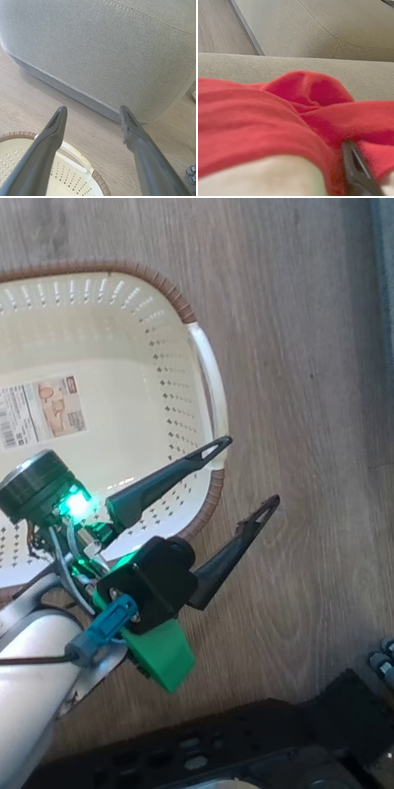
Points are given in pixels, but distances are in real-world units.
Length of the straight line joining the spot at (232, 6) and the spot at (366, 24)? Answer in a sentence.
From the spot at (232, 6) to the spot at (366, 24) it is 36.3 inches.
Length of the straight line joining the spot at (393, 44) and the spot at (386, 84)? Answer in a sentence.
From the spot at (393, 44) to the spot at (386, 84) it is 13.1 inches.
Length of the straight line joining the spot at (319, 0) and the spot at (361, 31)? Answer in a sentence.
From the spot at (319, 0) to the spot at (361, 31) it is 6.2 inches.
